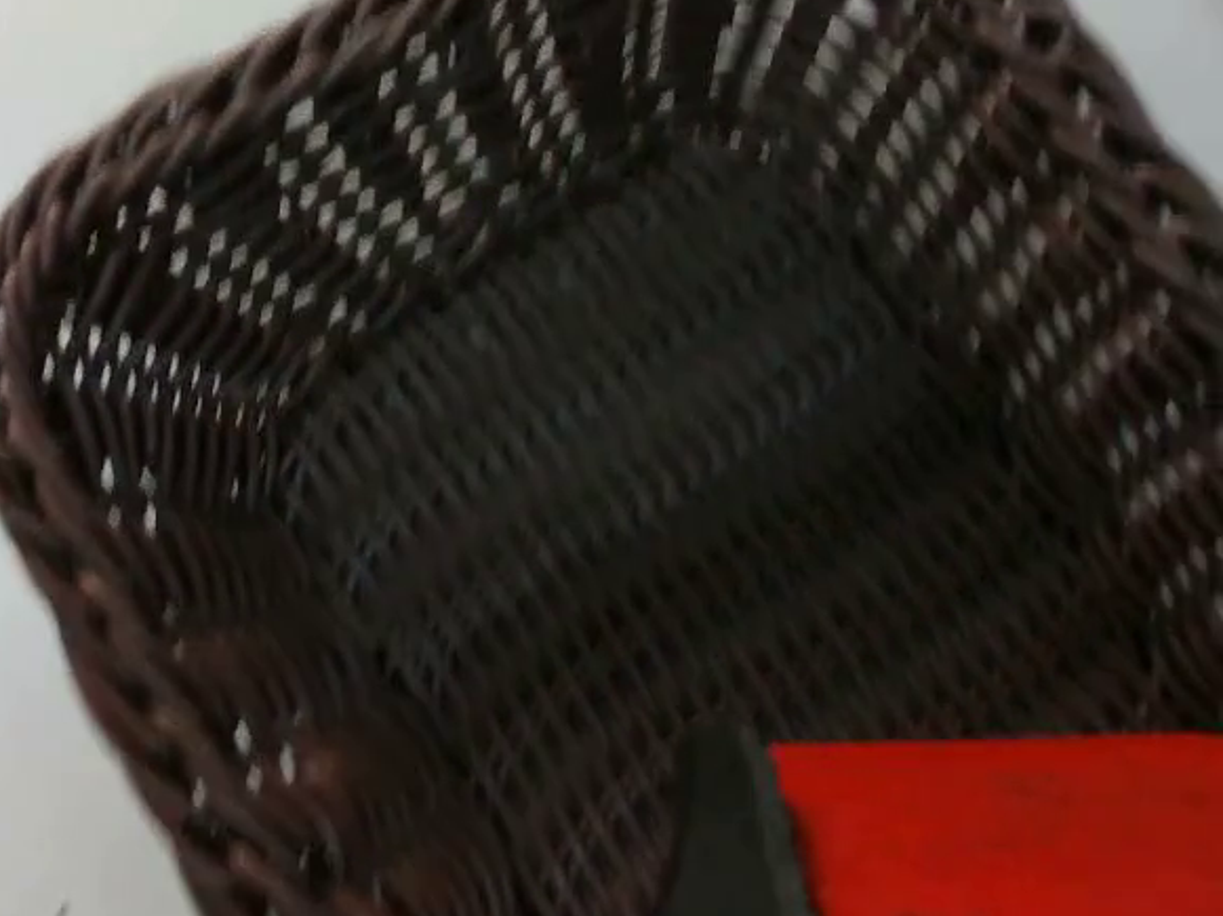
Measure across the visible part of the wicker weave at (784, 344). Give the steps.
Actual span ≈ 19.7 cm
Endpoints: (54, 609), (1205, 193)
Span in the image = √((1205 − 54)² + (609 − 193)²) = 1224 px
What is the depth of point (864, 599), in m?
0.25
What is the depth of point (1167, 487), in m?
0.23
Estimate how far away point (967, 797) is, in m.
0.11
